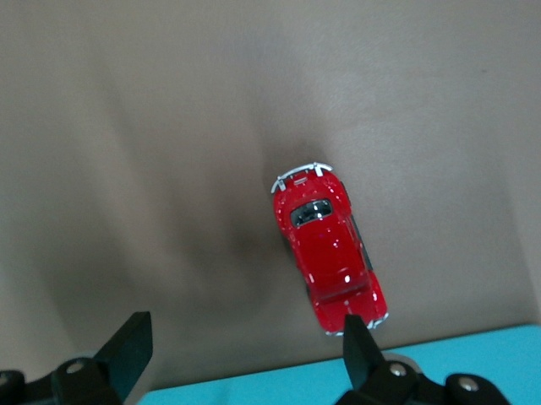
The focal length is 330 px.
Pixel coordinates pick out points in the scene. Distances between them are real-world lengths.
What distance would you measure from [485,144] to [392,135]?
5.6 cm

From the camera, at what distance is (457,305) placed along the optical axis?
218 millimetres

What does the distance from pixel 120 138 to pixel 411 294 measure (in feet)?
0.727

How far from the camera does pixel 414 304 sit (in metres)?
0.221

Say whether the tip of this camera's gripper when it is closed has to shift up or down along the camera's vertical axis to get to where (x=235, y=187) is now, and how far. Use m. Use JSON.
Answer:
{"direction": "up", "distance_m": 0.070}

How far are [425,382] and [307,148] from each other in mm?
141

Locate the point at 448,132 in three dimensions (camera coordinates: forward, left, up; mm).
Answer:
(197, -106, 44)

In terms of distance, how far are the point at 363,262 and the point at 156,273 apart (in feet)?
0.474

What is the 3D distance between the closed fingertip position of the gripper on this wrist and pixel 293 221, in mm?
62

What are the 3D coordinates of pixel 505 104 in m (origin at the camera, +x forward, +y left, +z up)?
(0.190, -0.137, 0.059)

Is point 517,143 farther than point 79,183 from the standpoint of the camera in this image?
No

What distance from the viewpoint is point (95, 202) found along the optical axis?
0.752 feet

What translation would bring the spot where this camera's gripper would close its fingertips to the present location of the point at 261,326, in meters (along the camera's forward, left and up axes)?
(0.072, -0.003, -0.029)

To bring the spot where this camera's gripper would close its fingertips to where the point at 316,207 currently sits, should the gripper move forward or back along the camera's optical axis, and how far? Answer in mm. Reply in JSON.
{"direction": "forward", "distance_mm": 27}

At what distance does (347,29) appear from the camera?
0.190 m

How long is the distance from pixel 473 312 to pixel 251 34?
0.231 m

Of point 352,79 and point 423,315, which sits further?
point 423,315

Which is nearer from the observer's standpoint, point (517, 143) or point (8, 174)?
point (517, 143)

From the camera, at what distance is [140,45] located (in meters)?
0.204

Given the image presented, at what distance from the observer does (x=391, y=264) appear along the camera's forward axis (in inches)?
8.54

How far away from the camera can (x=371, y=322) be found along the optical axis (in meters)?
0.208

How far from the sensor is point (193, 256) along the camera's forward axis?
0.754 ft

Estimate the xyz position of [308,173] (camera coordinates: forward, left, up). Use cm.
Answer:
(20.4, -2.2, 1.9)

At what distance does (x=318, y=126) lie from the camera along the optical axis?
203 mm

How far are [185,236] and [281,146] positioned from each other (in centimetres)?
9.1
